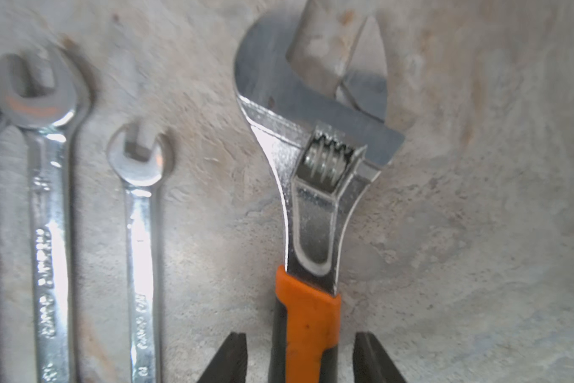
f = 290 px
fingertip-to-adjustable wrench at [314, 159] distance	56 millimeters.
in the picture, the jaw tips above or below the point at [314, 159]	Below.
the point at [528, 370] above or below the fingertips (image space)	Below.
